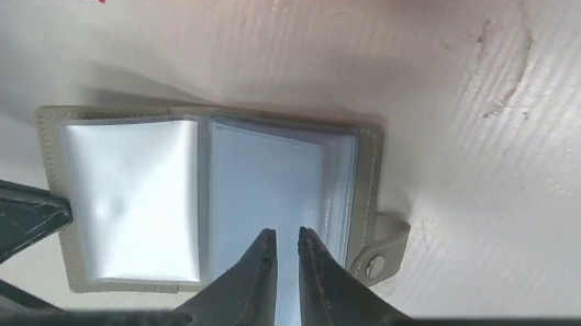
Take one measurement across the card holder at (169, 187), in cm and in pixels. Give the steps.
Actual size ≈ 16.6 cm
Edge pixels: (70, 200), (406, 235)
Apparent size = √((406 - 70)² + (235 - 200)²) = 338 px
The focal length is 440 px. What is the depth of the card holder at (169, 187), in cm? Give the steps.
Distance = focal length · actual size / apparent size = 440 · 16.6 / 338 = 21.6 cm
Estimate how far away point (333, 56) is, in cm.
18.3
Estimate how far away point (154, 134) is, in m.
0.206
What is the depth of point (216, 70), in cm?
20.1
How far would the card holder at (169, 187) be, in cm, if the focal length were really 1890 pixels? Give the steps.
Distance = focal length · actual size / apparent size = 1890 · 16.6 / 338 = 92.8 cm
